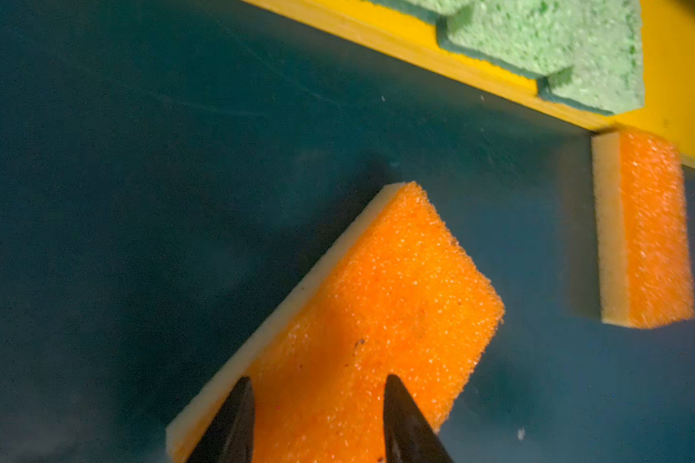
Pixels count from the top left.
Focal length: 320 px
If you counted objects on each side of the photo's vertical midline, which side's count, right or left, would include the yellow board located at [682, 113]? right
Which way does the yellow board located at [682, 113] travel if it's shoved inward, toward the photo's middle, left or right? left
